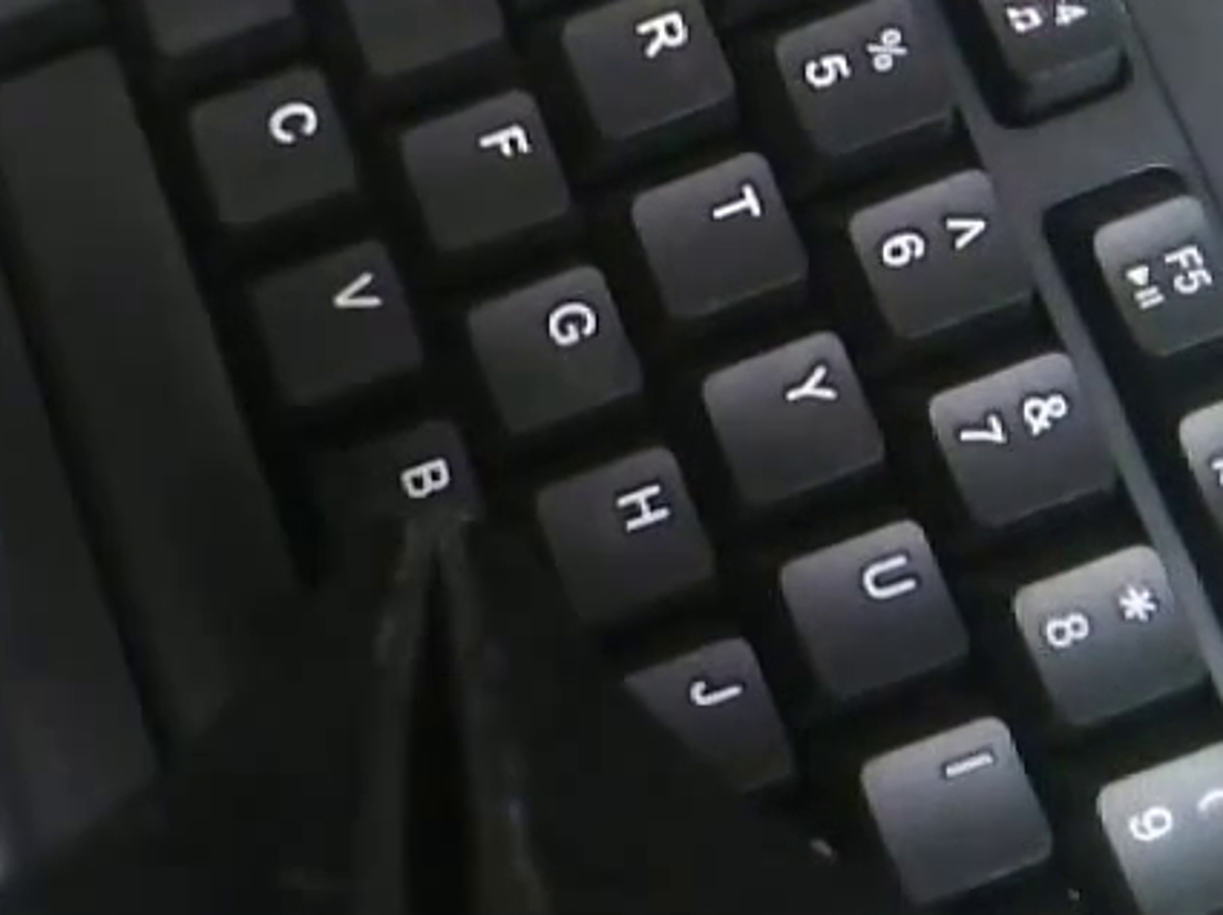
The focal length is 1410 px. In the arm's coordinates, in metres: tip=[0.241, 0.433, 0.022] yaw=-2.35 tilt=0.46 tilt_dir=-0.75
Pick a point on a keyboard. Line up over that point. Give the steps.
Keyboard: at (683, 122)
Spot straight below the gripper: (430, 673)
Offset right in the image ≈ 0.024 m
Offset up in the image ≈ 0.053 m
Image right, in the arm's axes = (cos(yaw), sin(yaw)) = (cos(-2.35), sin(-2.35)) = (-0.703, -0.711)
Image up, in the arm's axes = (-sin(yaw), cos(yaw)) = (0.711, -0.703)
Move = offset right × image right + offset up × image up = 0.024 × (-0.703, -0.711) + 0.053 × (0.711, -0.703) = (0.021, -0.054) m
Goal = tip + move = (0.241, 0.433) + (0.021, -0.054) = (0.262, 0.379) m
Length of the move = √(0.021² + (-0.054)²) = 0.058 m
Lined up to begin with (within 0.02 m)? 0.058 ≥ 0.02, so no
